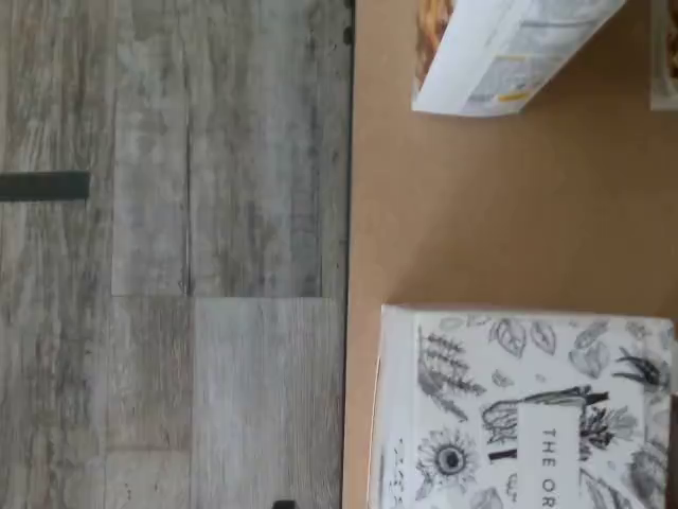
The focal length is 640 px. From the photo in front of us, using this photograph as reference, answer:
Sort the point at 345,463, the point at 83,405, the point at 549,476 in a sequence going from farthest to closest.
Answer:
the point at 83,405 > the point at 345,463 > the point at 549,476

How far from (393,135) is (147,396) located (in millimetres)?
225

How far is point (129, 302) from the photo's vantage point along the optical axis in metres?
0.41

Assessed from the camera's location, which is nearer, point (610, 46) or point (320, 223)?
point (610, 46)

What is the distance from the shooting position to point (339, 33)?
1.389ft

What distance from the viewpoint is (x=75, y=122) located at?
0.42 m

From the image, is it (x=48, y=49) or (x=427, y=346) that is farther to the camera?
(x=48, y=49)

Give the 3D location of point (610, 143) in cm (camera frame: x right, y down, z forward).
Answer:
(14.1, -6.6, 34.5)

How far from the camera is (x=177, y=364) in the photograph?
41.1cm

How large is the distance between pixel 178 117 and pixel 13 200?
119 millimetres

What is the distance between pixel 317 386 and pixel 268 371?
0.108ft

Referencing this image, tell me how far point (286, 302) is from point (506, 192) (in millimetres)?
157

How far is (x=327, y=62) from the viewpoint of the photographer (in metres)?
0.42

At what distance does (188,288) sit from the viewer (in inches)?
16.28

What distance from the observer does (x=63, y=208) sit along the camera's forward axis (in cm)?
41.5

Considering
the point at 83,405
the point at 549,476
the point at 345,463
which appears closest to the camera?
the point at 549,476

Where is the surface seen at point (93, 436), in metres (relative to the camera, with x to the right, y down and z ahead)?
(-0.161, 0.107, 0.407)

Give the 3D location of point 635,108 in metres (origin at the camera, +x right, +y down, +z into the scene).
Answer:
(0.154, -0.085, 0.346)

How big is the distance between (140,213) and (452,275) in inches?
8.20

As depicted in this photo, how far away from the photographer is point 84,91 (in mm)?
420

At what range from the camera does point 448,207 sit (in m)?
0.34

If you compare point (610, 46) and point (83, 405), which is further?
point (83, 405)

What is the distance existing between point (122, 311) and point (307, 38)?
215mm
